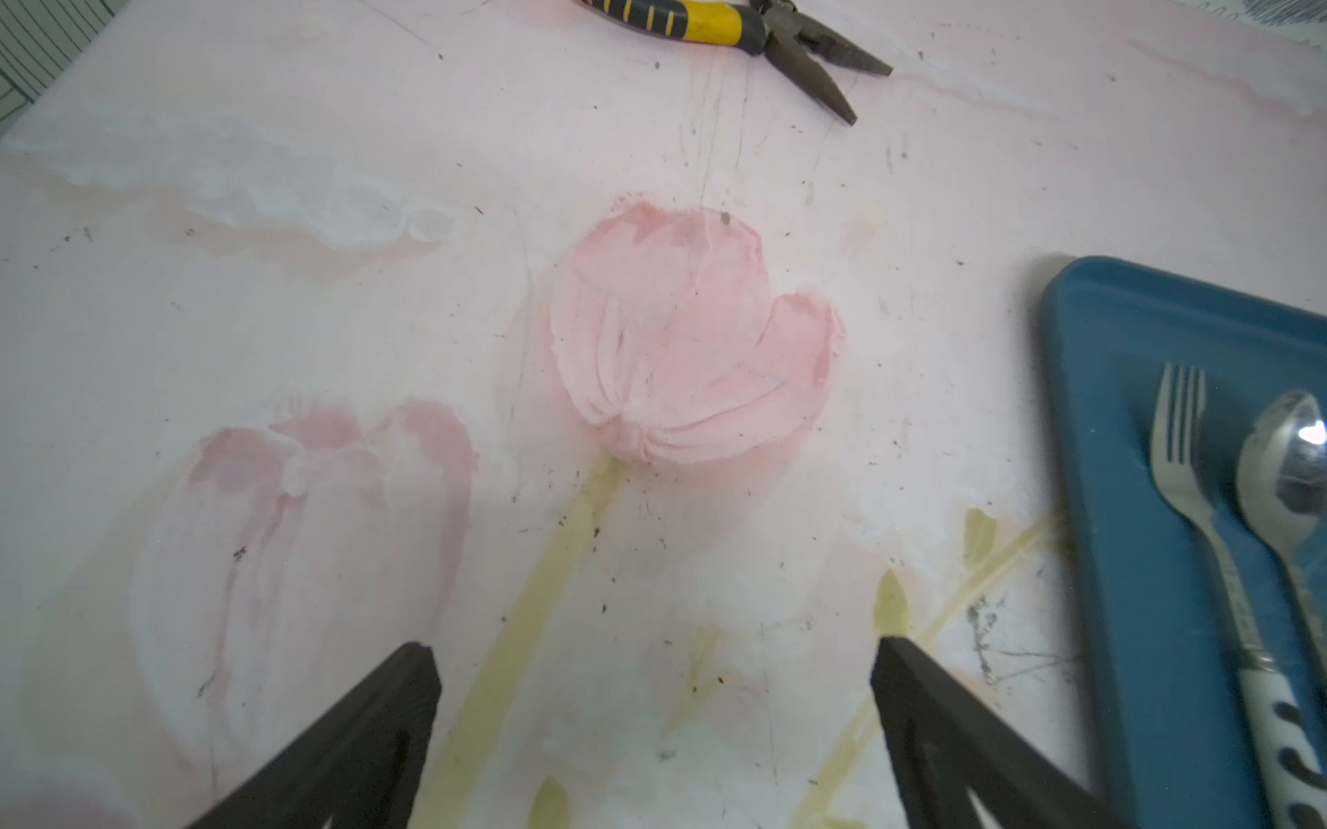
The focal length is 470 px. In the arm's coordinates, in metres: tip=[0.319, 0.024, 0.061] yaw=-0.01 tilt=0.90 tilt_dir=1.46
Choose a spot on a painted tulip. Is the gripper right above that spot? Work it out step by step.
Painted tulip: pixel (681, 338)
Going straight down, the gripper lands at: (637, 659)
Gap right in the picture ≈ 0.014 m
Gap up in the picture ≈ 0.100 m
Picture right, in the arm's axes = (cos(yaw), sin(yaw)) = (cos(-0.01), sin(-0.01)) = (1.000, -0.010)
Picture up, in the arm's axes = (-sin(yaw), cos(yaw)) = (0.010, 1.000)
Move = gap right * picture right + gap up * picture up = 0.014 * (1.000, -0.010) + 0.100 * (0.010, 1.000) = (0.015, 0.100) m
New position = tip + move = (0.319, 0.024) + (0.015, 0.100) = (0.334, 0.124) m
Distance to move = sqrt(0.015^2 + 0.100^2) = 0.101 m
Lined up (within 0.02 m)? 0.101 >= 0.02, so no
